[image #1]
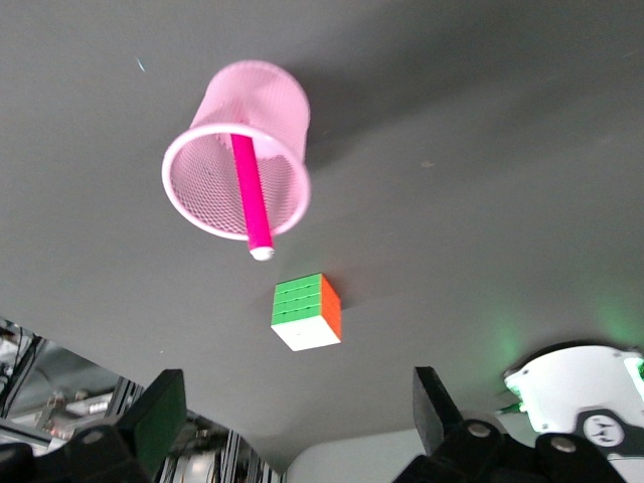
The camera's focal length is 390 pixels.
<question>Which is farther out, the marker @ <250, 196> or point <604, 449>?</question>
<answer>Point <604, 449></answer>
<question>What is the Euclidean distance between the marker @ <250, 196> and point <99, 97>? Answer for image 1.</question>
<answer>About 15.7 centimeters</answer>
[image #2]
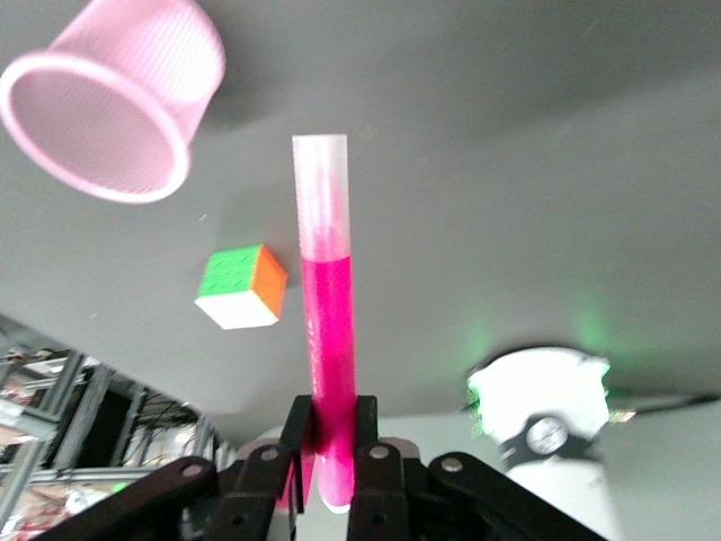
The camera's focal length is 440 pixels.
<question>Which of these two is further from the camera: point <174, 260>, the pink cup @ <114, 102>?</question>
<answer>Point <174, 260></answer>
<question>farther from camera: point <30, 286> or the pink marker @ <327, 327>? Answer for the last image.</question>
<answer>Point <30, 286></answer>
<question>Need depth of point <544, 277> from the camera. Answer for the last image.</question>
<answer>About 46.6 centimeters</answer>
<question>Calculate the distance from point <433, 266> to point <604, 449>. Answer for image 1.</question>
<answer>About 31.2 centimeters</answer>
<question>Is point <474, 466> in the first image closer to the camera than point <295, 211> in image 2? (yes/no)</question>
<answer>Yes</answer>
